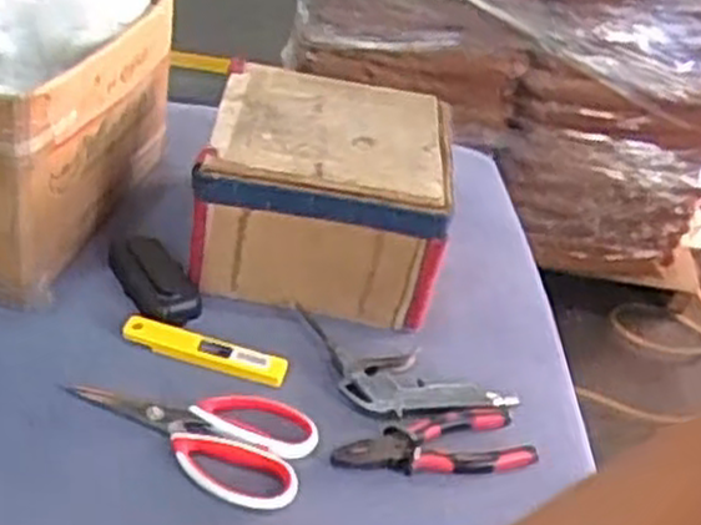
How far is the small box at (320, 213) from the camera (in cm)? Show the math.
Opposite edges: (191, 171), (451, 219)
Real size across the view ≈ 24.3 cm
Apparent size = √((451 − 191)² + (219 − 171)²) = 264 px
Focal length ≈ 960 px
Distance from the camera = focal length × real size / apparent size = 960 × 24.3 / 264 = 88.4 cm
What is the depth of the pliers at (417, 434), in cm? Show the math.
Opposite edges: (333, 449), (536, 449)
Real size across the view ≈ 15.1 cm
Apparent size = 536 − 333 = 203 px
Distance from the camera = focal length × real size / apparent size = 960 × 15.1 / 203 = 71.4 cm
